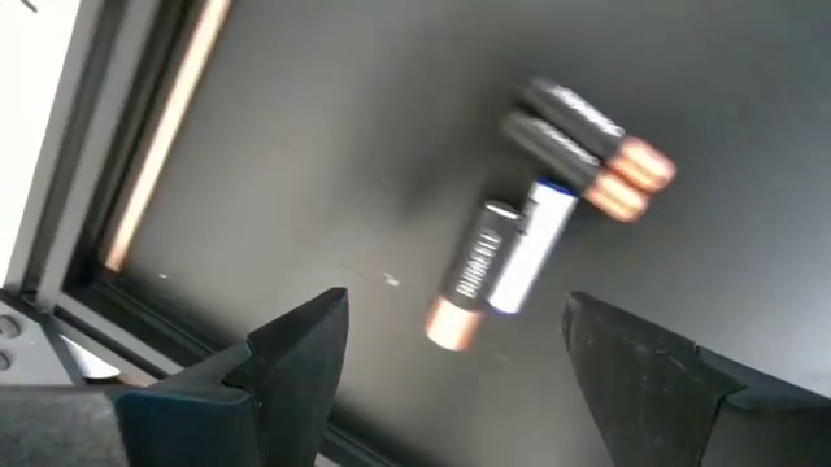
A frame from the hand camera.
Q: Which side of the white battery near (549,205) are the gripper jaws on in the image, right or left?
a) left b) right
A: a
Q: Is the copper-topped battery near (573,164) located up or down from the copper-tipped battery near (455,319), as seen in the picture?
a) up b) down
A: a
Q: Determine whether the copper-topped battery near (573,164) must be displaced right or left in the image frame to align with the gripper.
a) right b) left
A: b
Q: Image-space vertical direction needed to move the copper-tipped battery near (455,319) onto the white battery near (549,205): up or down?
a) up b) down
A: a
